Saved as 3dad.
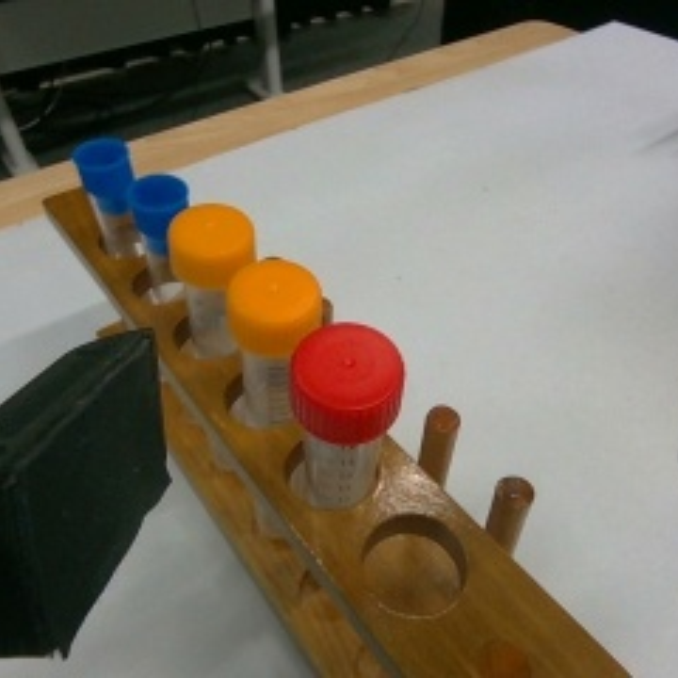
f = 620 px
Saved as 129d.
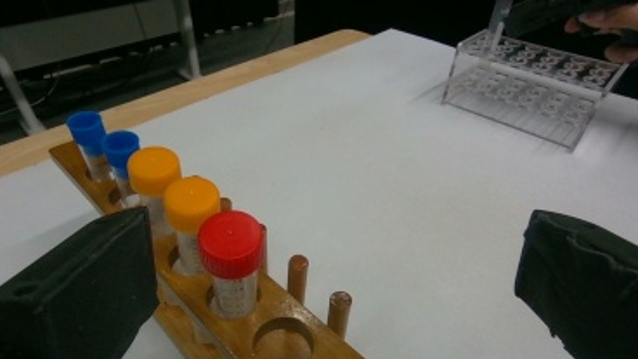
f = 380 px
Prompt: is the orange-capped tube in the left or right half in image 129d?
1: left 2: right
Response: 1

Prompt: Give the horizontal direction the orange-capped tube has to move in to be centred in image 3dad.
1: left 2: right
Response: 2

